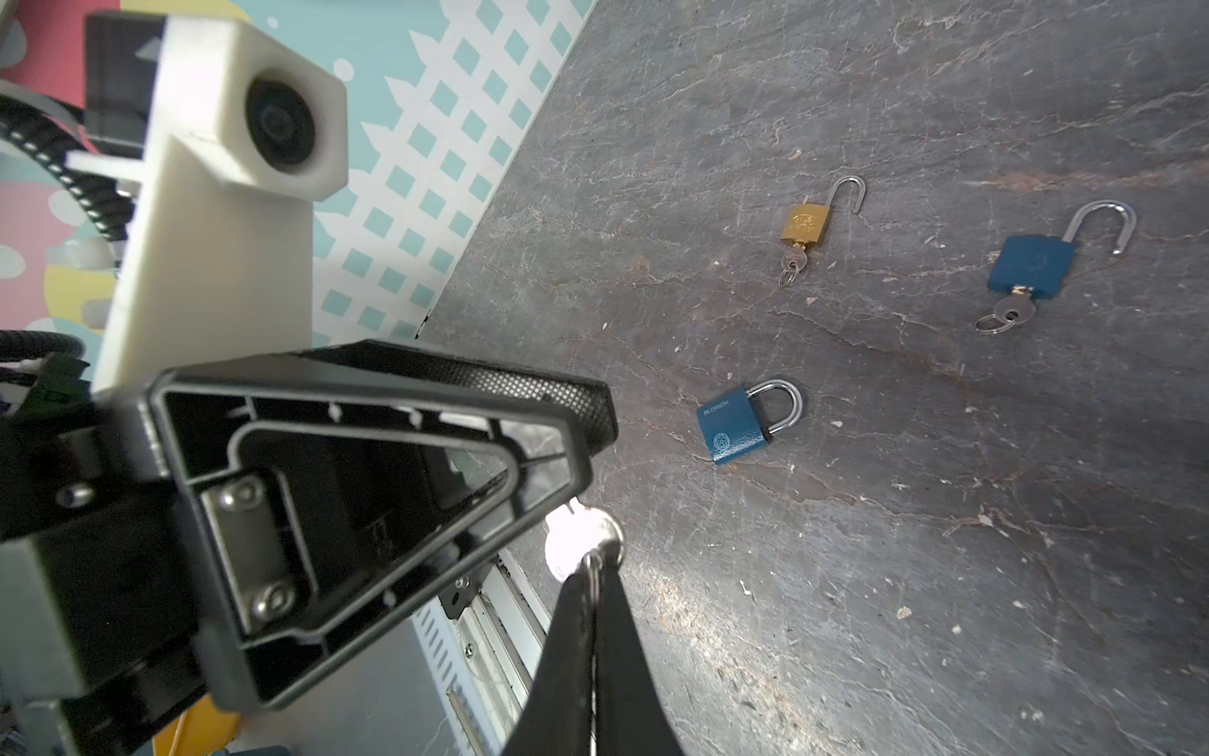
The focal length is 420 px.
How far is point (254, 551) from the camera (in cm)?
8.5
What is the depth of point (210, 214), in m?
0.102
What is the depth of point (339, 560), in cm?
9.3
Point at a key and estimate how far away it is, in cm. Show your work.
Position in the image: (580, 536)
Opposite edges: (545, 546), (619, 525)
Apparent span = sqrt((619 - 545)^2 + (546 - 525)^2) = 77 px
True span ≈ 1.8 cm
Distance from the camera = focal length * true span / apparent span = 420 * 1.8 / 77 = 9.8 cm
